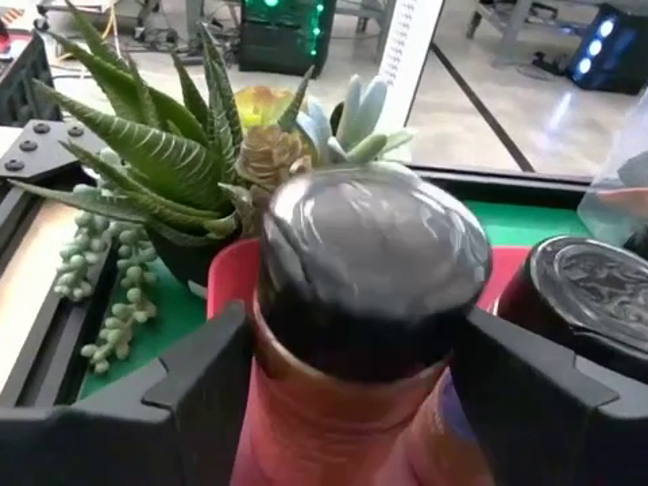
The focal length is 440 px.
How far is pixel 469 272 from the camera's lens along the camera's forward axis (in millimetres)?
81

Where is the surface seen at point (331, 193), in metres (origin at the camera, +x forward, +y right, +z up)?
(0.087, 0.001, 0.010)

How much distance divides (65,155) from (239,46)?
2350 millimetres

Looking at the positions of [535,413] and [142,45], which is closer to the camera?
[535,413]

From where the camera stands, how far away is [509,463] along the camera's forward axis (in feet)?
0.258

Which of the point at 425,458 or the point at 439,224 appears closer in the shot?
the point at 439,224

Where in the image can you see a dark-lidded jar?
(370, 292)

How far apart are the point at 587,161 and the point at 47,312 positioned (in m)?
2.637

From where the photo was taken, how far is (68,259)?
18.9cm

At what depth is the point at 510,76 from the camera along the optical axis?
9.979ft

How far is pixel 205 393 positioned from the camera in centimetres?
6.8

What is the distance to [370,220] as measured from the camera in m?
0.084

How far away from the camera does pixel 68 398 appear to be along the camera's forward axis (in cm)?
16.4

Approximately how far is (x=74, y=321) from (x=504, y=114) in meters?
2.768

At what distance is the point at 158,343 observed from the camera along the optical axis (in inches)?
7.62

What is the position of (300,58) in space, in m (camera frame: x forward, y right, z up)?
(2.383, -0.131, 1.005)

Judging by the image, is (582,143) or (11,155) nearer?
(11,155)

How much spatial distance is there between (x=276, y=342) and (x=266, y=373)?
0.048ft
